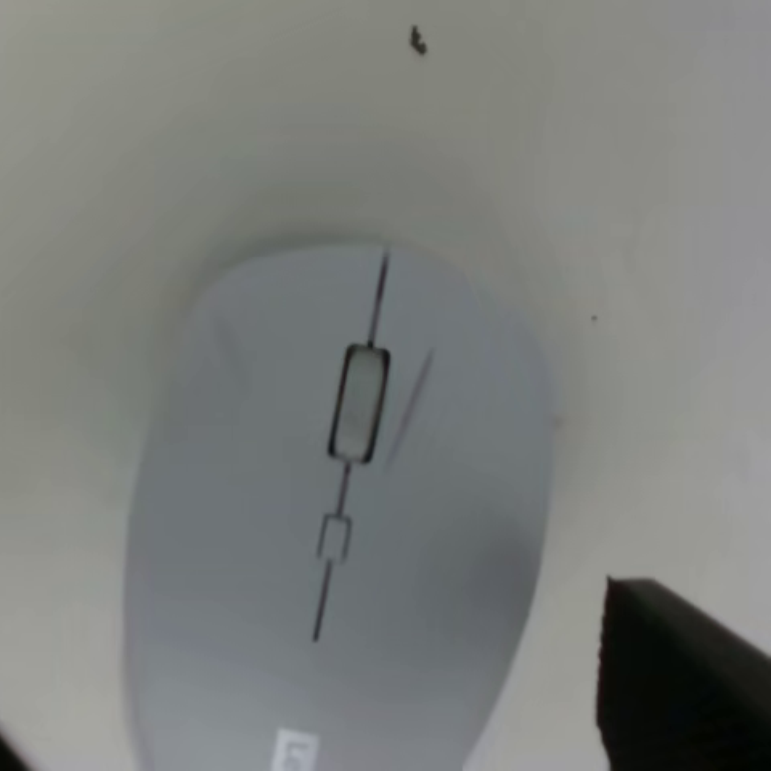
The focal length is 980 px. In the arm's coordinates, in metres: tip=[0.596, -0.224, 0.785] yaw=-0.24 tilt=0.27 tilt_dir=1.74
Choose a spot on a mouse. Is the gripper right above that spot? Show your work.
Mouse: at (341, 521)
Where the gripper would land: (294, 534)
Error right in the picture ≈ 0.008 m
Error up in the picture ≈ 0.003 m
Picture right, in the arm's axes = (cos(yaw), sin(yaw)) = (cos(-0.24), sin(-0.24)) = (0.971, -0.238)
Picture up, in the arm's axes = (-sin(yaw), cos(yaw)) = (0.238, 0.971)
Move = error right × picture right + error up × picture up = 0.008 × (0.971, -0.238) + 0.003 × (0.238, 0.971) = (0.008, 0.001) m
Target = tip + move = (0.596, -0.224) + (0.008, 0.001) = (0.604, -0.223) m
Length of the move = √(0.008² + 0.001²) = 0.008 m
Lined up (within 0.02 m)? 0.008 < 0.02, so yes
